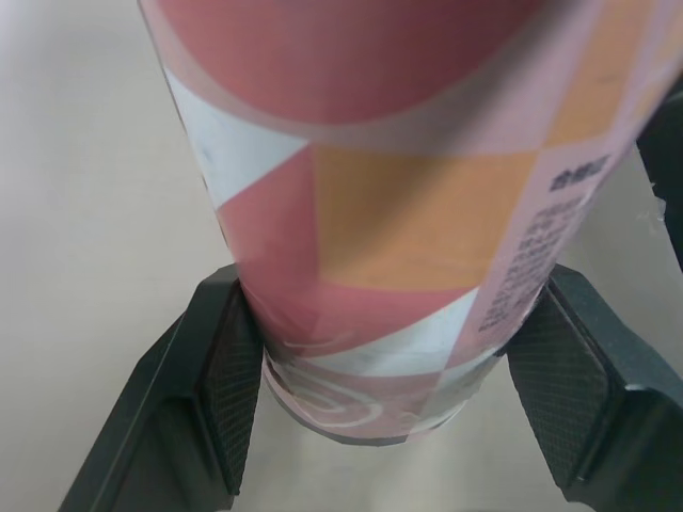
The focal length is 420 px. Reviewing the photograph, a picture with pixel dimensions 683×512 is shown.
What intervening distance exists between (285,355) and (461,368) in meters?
0.029

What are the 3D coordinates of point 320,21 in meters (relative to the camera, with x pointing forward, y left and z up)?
(0.036, 0.002, 0.020)

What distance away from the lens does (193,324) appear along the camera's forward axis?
6.4 centimetres

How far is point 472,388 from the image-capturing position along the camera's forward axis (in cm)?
7.9

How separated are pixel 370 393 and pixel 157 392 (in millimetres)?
32

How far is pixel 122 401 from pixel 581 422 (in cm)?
6.6

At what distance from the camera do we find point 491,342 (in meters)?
0.066

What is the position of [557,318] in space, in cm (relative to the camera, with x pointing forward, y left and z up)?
(6.5, -3.4, -1.0)

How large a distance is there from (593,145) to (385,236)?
26 mm

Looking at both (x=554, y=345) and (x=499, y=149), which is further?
(x=554, y=345)

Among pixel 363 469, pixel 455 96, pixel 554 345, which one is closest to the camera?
pixel 455 96

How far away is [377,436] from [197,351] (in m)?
0.049

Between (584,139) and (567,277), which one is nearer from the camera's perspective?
(584,139)

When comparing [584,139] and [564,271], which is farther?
[564,271]

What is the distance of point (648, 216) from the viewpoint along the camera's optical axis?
147mm

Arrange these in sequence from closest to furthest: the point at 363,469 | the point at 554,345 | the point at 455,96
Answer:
the point at 455,96 → the point at 554,345 → the point at 363,469

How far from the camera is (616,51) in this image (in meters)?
0.038

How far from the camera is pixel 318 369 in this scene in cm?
6.7

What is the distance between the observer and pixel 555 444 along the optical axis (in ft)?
0.221

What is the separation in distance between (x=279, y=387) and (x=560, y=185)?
0.066 meters

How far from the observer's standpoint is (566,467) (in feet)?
0.213

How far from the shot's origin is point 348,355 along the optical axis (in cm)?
6.1

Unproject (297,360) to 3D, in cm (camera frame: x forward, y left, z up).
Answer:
(6.9, 0.7, -1.7)
